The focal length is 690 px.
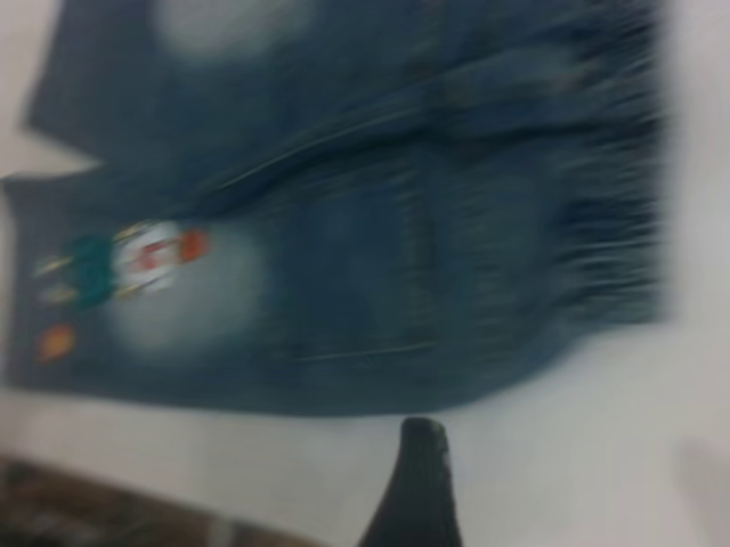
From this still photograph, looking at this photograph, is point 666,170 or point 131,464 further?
point 131,464

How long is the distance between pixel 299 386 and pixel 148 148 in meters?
0.248

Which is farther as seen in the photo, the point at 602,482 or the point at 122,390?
the point at 122,390

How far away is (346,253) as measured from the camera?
17.83 inches

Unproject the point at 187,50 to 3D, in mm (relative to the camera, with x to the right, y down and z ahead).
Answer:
(-138, -185, 564)

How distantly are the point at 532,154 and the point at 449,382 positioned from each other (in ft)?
0.460

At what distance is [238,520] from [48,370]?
232 millimetres

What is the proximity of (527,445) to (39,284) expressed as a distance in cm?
44.6

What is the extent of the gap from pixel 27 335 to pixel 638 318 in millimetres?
499

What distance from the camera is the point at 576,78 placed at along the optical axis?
396 millimetres

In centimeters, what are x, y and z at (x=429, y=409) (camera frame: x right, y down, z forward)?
(4.2, 7.7, 41.2)

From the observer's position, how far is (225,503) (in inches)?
18.86

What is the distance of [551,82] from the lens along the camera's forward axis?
0.401 m

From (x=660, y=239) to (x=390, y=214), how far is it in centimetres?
15.7

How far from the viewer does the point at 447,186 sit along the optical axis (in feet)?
1.386

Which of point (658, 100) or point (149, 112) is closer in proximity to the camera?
point (658, 100)

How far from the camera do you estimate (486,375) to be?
15.54 inches

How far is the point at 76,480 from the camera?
554 mm

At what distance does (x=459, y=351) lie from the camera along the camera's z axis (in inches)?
15.83

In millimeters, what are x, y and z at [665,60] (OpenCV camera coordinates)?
(168, -120, 384)

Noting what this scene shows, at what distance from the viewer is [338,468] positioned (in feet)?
1.439
